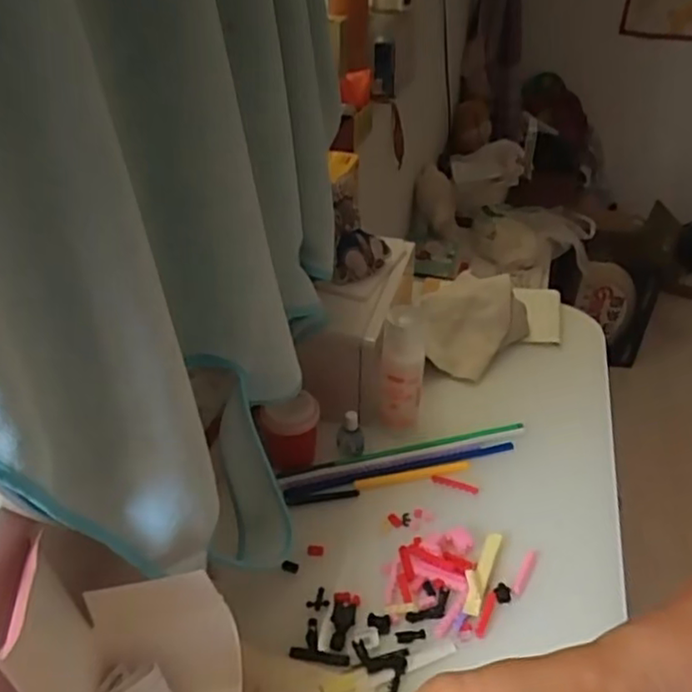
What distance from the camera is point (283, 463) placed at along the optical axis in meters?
0.668

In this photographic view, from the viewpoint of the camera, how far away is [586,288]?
2057mm

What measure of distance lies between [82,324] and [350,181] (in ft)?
1.612

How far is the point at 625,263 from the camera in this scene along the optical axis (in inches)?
80.80

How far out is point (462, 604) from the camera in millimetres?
559

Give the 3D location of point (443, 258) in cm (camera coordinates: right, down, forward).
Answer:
(25.0, -22.5, 168.0)

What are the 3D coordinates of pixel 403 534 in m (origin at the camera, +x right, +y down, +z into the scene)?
(0.055, 0.180, 0.623)

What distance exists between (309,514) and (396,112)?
99.1cm

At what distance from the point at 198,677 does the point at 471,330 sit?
500 millimetres

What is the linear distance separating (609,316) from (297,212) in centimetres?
176.1

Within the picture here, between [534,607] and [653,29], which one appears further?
[653,29]

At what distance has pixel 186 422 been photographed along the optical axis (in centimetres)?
38.9

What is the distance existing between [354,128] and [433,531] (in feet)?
2.266

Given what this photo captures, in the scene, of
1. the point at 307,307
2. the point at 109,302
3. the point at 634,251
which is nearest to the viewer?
the point at 109,302

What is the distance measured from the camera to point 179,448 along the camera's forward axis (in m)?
0.394

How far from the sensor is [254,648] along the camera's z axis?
522 millimetres

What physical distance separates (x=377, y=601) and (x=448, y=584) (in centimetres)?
6.7

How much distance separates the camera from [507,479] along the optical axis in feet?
2.246

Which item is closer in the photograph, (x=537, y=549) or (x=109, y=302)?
(x=109, y=302)

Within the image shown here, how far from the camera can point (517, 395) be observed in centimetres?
79.3

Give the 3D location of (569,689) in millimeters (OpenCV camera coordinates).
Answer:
(86, 131, 249)

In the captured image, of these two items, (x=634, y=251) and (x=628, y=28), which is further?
(x=628, y=28)

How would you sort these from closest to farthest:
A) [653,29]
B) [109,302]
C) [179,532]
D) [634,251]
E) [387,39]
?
[109,302]
[179,532]
[387,39]
[634,251]
[653,29]
